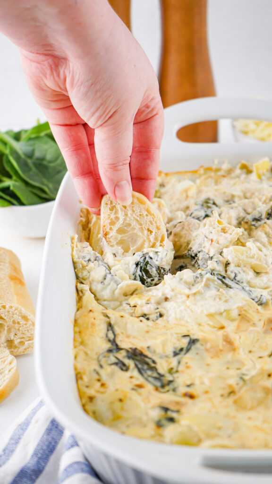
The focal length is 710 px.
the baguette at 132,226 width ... 57 millimeters
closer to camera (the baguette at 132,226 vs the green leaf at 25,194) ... The baguette
